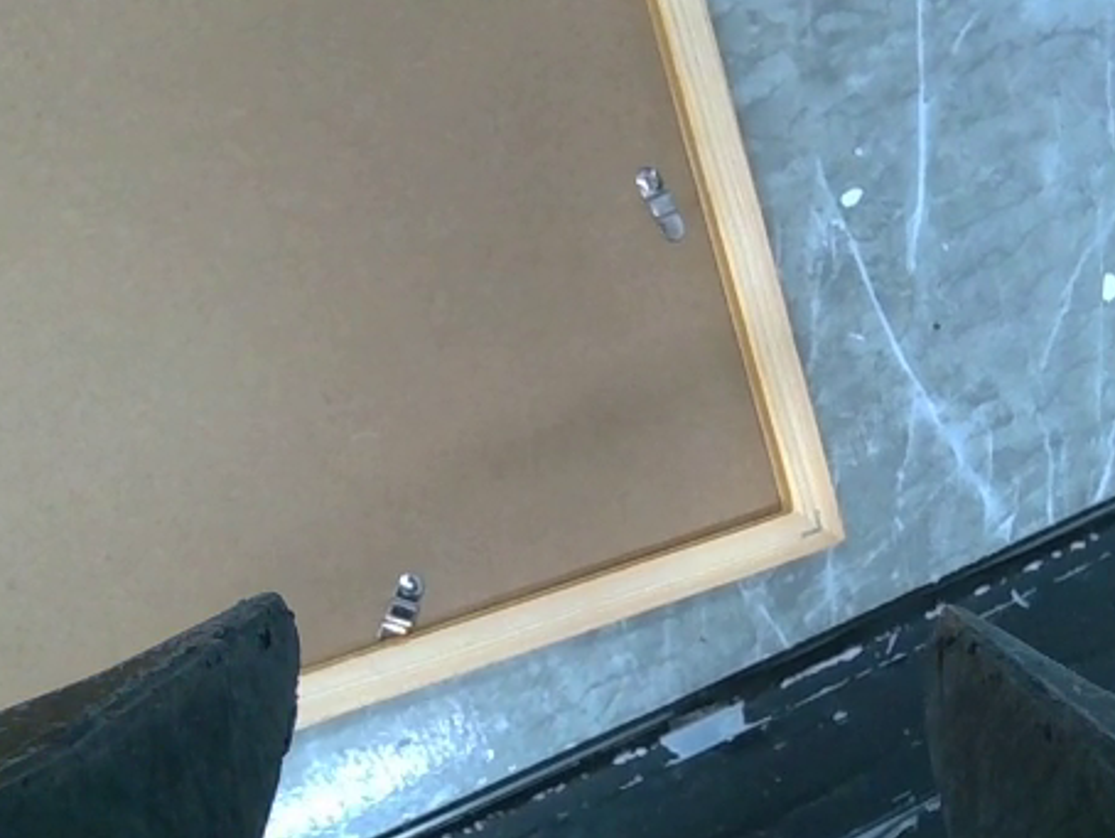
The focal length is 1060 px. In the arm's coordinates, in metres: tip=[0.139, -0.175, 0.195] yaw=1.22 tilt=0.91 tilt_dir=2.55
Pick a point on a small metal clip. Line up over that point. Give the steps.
Small metal clip: pixel (652, 187)
Where the gripper would land: (460, 541)
Offset right in the image ≈ 0.057 m
Offset up in the image ≈ 0.108 m
Image right, in the arm's axes = (cos(yaw), sin(yaw)) = (cos(1.22), sin(1.22)) = (0.344, 0.939)
Image up, in the arm's axes = (-sin(yaw), cos(yaw)) = (-0.939, 0.344)
Move = offset right × image right + offset up × image up = 0.057 × (0.344, 0.939) + 0.108 × (-0.939, 0.344) = (-0.082, 0.091) m
Goal = tip + move = (0.139, -0.175) + (-0.082, 0.091) = (0.057, -0.084) m
Length of the move = √((-0.082)² + 0.091²) = 0.122 m
Lined up already (within 0.02 m)? 0.122 ≥ 0.02, so no
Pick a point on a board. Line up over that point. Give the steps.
Board: pixel (168, 303)
Where the gripper would land: (460, 541)
Offset right in the image ≈ -0.081 m
Offset up in the image ≈ 0.066 m
Image right, in the arm's axes = (cos(yaw), sin(yaw)) = (cos(1.22), sin(1.22)) = (0.344, 0.939)
Image up, in the arm's axes = (-sin(yaw), cos(yaw)) = (-0.939, 0.344)
Move = offset right × image right + offset up × image up = -0.081 × (0.344, 0.939) + 0.066 × (-0.939, 0.344) = (-0.090, -0.053) m
Goal = tip + move = (0.139, -0.175) + (-0.090, -0.053) = (0.049, -0.228) m
Length of the move = √((-0.090)² + (-0.053)²) = 0.104 m
Lined up already (within 0.02 m)? 0.104 ≥ 0.02, so no
